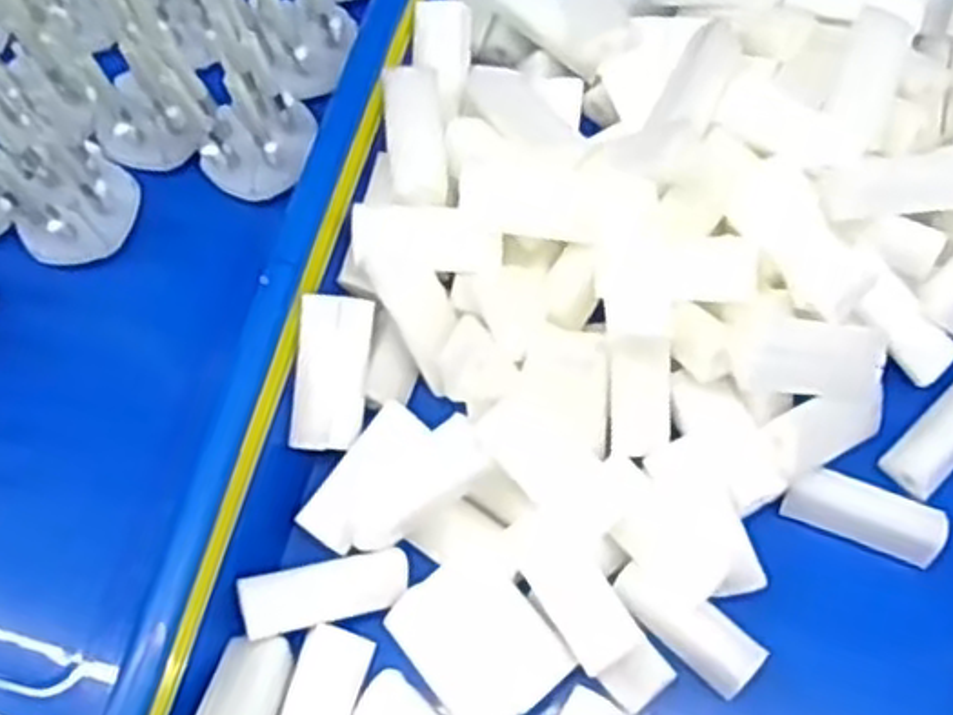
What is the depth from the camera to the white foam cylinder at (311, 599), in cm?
31.8
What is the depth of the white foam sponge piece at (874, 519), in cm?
33.1
